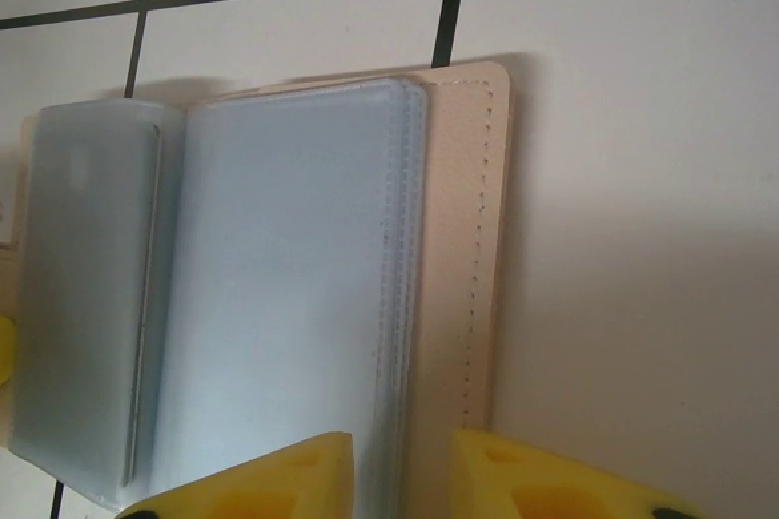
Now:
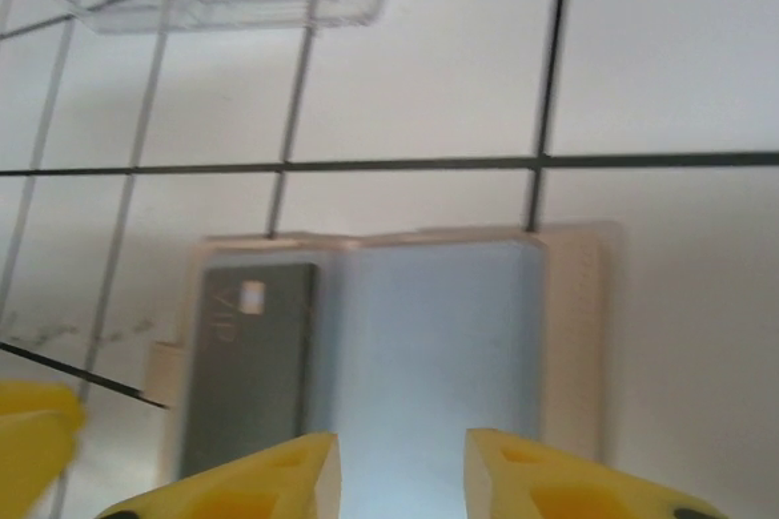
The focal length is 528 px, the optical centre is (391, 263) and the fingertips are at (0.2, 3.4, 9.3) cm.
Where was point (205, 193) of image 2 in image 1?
[57, 49]
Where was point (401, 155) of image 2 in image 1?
out of view
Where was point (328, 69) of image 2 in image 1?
out of view
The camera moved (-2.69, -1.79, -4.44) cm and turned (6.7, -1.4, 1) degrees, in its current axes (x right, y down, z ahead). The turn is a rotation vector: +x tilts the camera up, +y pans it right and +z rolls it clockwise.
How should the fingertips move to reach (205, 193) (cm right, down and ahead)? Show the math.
Same point in image 1: (57, 49)
Lens distortion: small
Without the rotation = (57, 49) rotated by (-6.7, 1.4, -1) degrees = (84, 126)
Disparity in x = 84 − 205 = -121 px
Pixels from centre = 84 − 391 = -307 px
Depth = (focal length × move right − pixels from centre × move ahead) / disparity = (528 × (-2.69) − (-307) × (-4.44)) / (-121) = (-1420.32 − 1363.08) / (-121) = -2783.4 / (-121) = 23.0 cm
Right of the camera = (x − centre x) × depth / focal length = (205 − 391) × 23.0 / 528 = -8.1 cm
Down from the camera = (y − centre y) × depth / focal length = (193 − 263) × 23.0 / 528 = -3.0 cm
Offset = (right, down, depth) − fingertips = (-8.1, -3.0, 23.0) − (0.2, 3.4, 9.3) = (-8.3, -6.4, 13.7) cm
Between the fingers? no
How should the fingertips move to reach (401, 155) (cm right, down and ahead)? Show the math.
Same point in image 1: out of view, so can't triangulate
Depth by eye ≈ 17.7 cm
Right of the camera = (x − centre x) × depth / focal length = (401 − 391) × 17.7 / 528 = 0.3 cm
Down from the camera = (y − centre y) × depth / focal length = (155 − 263) × 17.7 / 528 = -3.6 cm
Offset = (right, down, depth) − fingertips = (0.3, -3.6, 17.7) − (0.2, 3.4, 9.3) = (0.1, -7.0, 8.4) cm
Between the fingers? no
